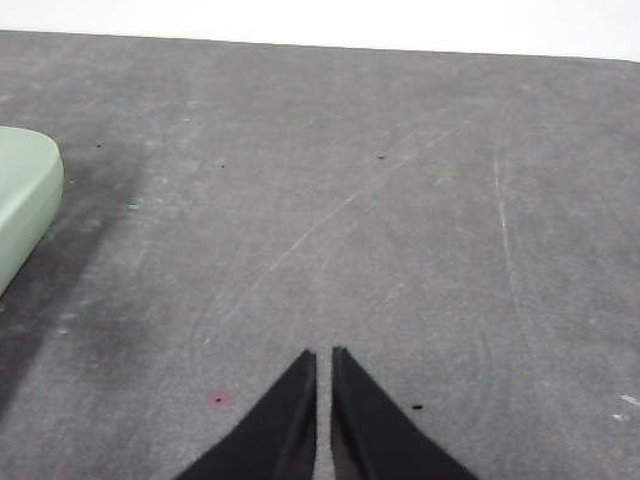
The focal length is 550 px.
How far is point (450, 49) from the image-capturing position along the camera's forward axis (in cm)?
67.5

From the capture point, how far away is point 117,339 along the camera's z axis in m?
0.274

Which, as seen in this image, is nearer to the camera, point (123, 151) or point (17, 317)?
point (17, 317)

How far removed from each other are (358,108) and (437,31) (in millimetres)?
214

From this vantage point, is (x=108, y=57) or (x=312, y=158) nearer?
(x=312, y=158)

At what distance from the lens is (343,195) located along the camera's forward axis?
395 millimetres

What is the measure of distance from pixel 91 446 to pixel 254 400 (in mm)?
68

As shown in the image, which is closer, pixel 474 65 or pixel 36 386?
pixel 36 386

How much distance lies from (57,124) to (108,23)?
26.1 cm

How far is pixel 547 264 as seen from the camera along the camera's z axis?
0.342 metres

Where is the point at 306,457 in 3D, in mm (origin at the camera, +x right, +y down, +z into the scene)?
(-2, 40, 101)

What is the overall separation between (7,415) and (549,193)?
1.207 feet

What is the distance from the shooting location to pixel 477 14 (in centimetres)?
65.1

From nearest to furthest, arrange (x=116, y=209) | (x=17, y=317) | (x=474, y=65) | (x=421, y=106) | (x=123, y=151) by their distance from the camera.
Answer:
1. (x=17, y=317)
2. (x=116, y=209)
3. (x=123, y=151)
4. (x=421, y=106)
5. (x=474, y=65)

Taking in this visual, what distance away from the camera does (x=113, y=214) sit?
1.184ft

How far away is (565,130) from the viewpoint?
50.7 cm

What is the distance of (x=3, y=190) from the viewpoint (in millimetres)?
276

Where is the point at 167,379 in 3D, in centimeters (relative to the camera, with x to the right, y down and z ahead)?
(-7.0, 6.4, 25.6)

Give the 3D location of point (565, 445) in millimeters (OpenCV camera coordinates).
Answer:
(106, 88, 240)

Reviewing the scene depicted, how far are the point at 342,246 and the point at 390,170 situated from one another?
10.9cm

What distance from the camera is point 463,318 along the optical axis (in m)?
0.299

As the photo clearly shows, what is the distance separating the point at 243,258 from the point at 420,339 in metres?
0.115

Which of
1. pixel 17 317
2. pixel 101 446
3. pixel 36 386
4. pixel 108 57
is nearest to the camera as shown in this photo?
pixel 101 446
